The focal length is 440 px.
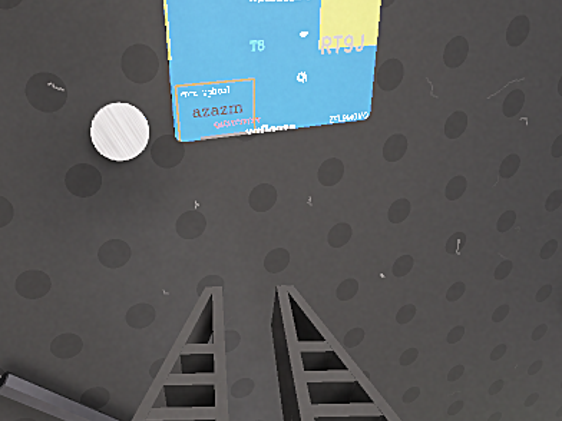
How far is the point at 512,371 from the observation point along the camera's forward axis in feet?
1.075

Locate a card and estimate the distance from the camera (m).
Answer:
(270, 55), 0.168 m

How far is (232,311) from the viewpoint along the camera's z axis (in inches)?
8.13

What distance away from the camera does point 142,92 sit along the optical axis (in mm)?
152

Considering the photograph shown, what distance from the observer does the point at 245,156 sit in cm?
18.0

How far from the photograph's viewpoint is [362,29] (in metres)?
0.181

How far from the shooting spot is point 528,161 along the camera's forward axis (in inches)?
9.94

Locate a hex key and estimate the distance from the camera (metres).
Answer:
[60, 405], 0.176 metres

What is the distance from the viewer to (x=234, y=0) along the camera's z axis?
15.5 cm

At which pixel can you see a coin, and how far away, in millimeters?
[119,132], 152 millimeters

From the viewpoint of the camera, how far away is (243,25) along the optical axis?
6.27 inches
